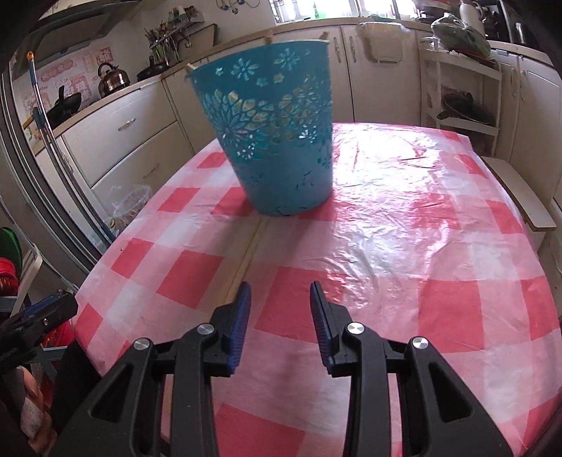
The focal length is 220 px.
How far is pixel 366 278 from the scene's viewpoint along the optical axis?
0.149m

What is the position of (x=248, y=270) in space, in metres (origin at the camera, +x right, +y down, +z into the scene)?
(-0.028, 0.029, 0.180)

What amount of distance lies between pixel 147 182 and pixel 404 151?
4.238 feet

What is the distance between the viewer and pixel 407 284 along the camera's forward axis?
5.32 inches

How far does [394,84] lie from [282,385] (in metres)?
1.187

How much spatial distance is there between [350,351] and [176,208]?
0.285 m

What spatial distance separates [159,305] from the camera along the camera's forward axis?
0.552 ft

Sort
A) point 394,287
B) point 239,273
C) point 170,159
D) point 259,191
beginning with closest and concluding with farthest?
point 394,287 → point 239,273 → point 259,191 → point 170,159

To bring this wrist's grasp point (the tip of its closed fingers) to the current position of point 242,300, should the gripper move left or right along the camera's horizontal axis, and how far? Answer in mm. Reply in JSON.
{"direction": "left", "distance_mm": 20}

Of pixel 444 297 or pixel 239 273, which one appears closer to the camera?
pixel 444 297

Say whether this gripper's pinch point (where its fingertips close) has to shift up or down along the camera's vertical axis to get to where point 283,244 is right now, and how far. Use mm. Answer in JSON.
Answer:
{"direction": "up", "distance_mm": 29}

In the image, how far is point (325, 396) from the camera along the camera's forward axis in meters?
0.098

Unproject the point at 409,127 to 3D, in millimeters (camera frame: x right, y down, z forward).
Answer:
(242, -205, 318)

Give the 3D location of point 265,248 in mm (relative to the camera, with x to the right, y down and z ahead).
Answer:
(-14, 11, 195)

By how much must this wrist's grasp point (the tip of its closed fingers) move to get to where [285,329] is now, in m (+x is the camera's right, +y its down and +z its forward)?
(0.002, 0.027, 0.007)

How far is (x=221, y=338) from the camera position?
77mm

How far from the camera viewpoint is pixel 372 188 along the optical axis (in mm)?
222

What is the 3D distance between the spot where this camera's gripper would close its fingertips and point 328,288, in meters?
0.040

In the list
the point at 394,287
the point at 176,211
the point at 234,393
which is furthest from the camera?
the point at 176,211

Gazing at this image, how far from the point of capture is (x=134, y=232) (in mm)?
262

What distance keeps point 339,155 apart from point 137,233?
0.310 m

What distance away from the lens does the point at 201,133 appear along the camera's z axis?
128.5cm

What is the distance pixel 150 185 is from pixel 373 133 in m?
1.245

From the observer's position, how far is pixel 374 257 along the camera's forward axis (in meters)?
0.161

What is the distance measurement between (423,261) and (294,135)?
5.64 inches

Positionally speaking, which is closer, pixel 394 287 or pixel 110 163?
pixel 394 287

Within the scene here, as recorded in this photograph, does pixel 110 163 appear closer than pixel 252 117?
No
